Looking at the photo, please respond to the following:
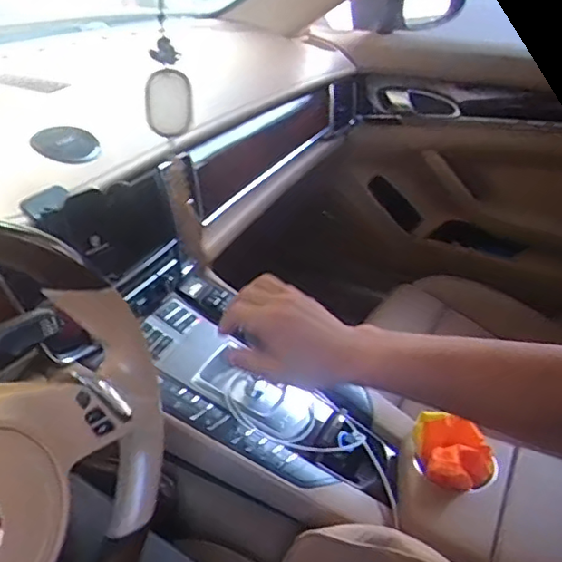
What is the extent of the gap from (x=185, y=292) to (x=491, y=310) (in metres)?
0.656

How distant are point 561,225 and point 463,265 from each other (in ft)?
0.726

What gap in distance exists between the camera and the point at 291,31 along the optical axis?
1.134m

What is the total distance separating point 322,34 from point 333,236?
46.8 cm

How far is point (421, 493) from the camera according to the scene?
68.2 cm

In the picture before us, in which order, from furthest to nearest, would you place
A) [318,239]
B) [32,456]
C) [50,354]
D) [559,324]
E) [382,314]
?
1. [318,239]
2. [382,314]
3. [559,324]
4. [50,354]
5. [32,456]

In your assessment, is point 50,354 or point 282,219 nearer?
point 50,354

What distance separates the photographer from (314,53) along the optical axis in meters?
1.186

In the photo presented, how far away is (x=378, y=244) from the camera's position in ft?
4.684

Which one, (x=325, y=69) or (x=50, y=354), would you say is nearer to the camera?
(x=50, y=354)

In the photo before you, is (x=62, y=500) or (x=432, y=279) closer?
(x=62, y=500)

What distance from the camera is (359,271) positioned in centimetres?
150.8

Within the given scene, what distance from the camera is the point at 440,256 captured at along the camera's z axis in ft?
4.509

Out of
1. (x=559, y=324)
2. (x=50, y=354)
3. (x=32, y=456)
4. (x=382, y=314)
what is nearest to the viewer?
(x=32, y=456)

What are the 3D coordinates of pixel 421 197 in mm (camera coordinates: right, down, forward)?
(314, -188, 1338)

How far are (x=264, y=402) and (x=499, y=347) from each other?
336mm

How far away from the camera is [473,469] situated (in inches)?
26.88

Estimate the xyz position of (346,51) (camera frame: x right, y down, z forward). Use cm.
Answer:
(13.1, -45.6, 118.5)

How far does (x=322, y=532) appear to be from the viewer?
0.615 m

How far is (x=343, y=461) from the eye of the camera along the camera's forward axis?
2.520ft

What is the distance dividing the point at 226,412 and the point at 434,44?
81.5 cm

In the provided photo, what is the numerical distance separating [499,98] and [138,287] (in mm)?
879

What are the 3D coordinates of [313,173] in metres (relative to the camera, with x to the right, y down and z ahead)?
(0.070, -0.232, 1.290)
